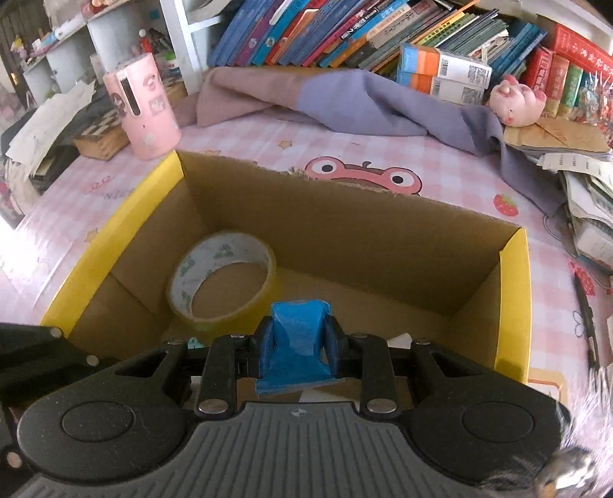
Question: How far does the camera sit from the pink checked tabletop at (249, 138)?
Answer: 40.7 cm.

Question: hey which is further back, pixel (528, 276) or pixel (448, 200)
Answer: Pixel (448, 200).

Question: Let me know whether the cardboard box at (513, 299) is farther from the camera than 20 cm. Yes or no?
Answer: No.

Question: At what distance from the camera does pixel (388, 152) appear?
Answer: 36.0 cm.

Question: Distance of pixel (165, 259) from the lens?
Answer: 21.7 cm.

Question: Give the depth of pixel (303, 134) relative to the camera.
Answer: 39.8 cm.

Question: hey which is further back, pixel (124, 95) or pixel (238, 339)
Answer: Pixel (124, 95).

